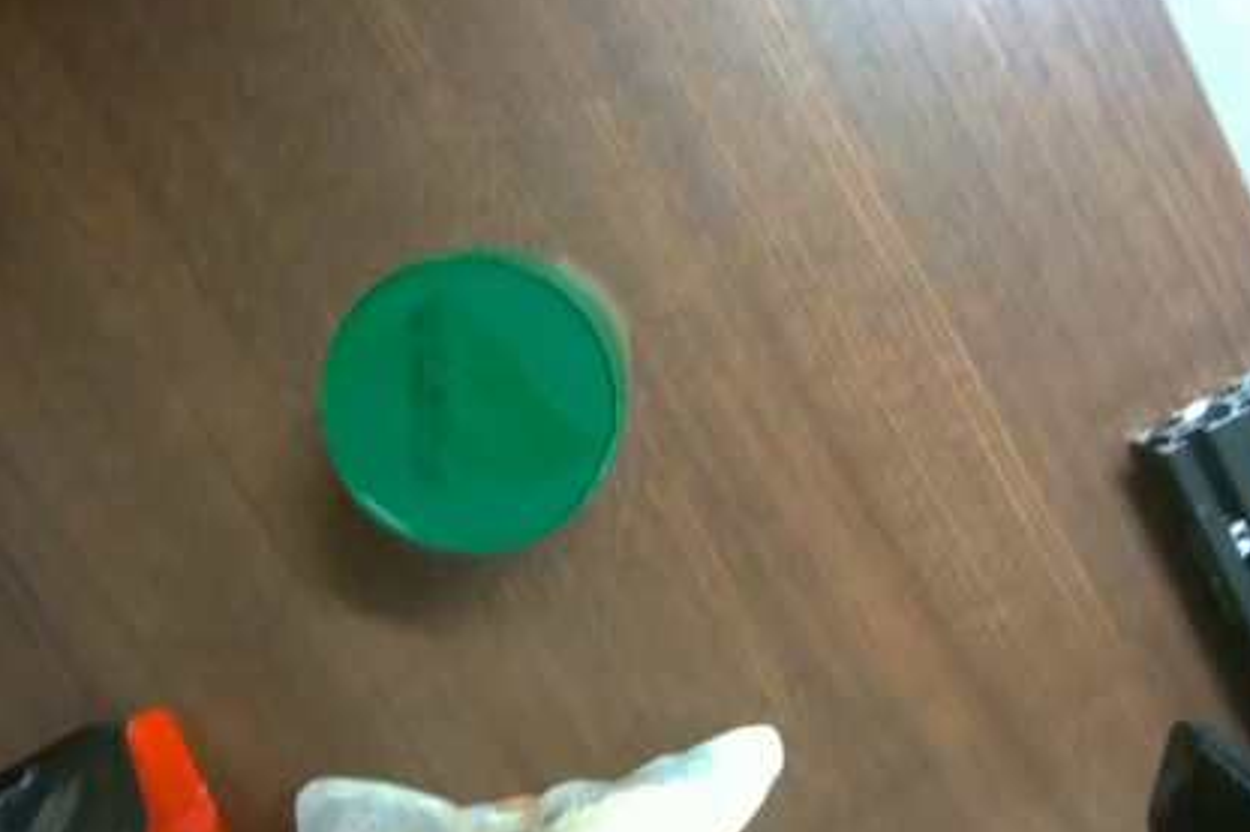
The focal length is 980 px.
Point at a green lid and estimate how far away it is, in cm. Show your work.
Location: (470, 400)
Endpoints: (320, 402), (626, 402)
Apparent span = 626 − 320 = 306 px
Physical span ≈ 6.7 cm
Depth = focal length × physical span ÷ apparent span = 980 × 6.7 ÷ 306 = 21.5 cm
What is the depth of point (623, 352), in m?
0.29
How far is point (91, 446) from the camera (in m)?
0.30
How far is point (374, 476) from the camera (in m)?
0.21
